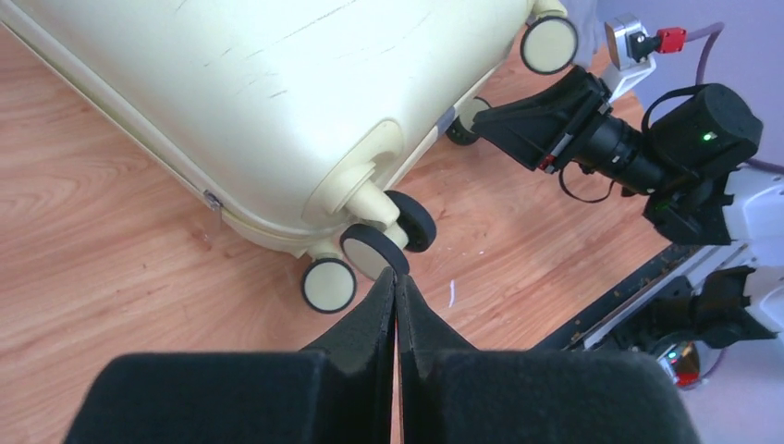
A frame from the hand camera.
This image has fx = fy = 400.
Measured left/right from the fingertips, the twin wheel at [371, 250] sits 2.0 cm left.
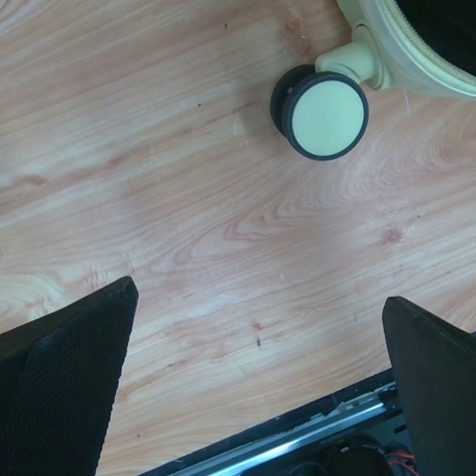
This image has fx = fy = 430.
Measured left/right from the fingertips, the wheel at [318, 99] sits 3.3 cm right.
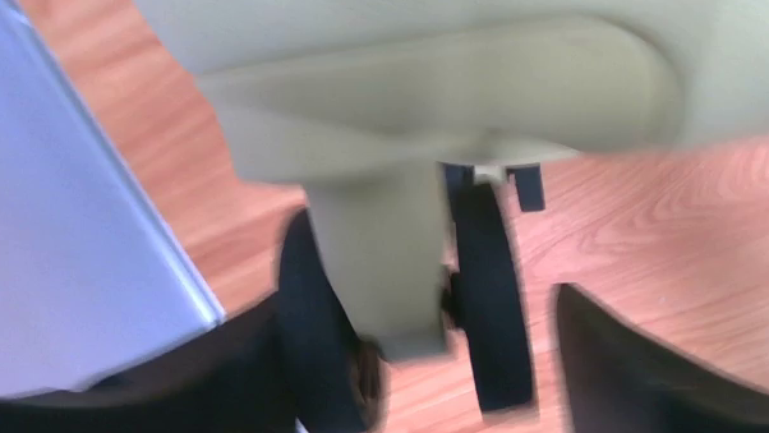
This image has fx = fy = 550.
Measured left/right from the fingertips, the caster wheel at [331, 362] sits 1.9 cm left.
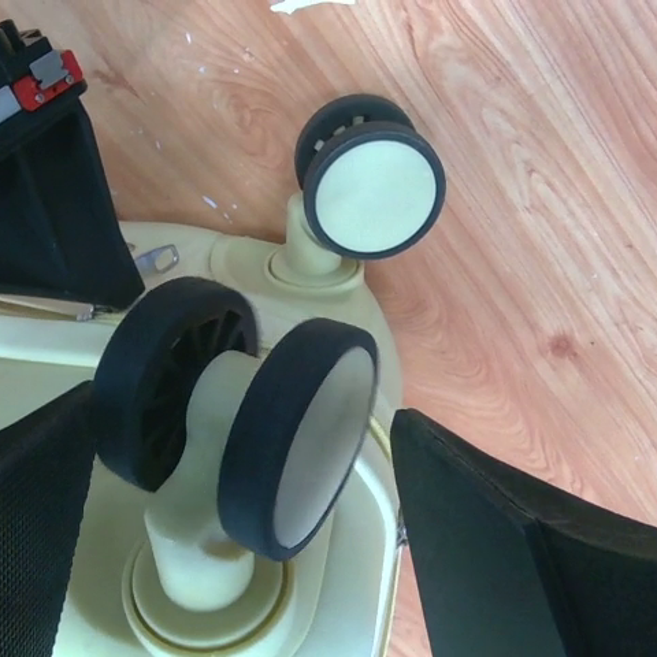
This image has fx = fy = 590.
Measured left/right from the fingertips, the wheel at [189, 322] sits 1.3 cm left.
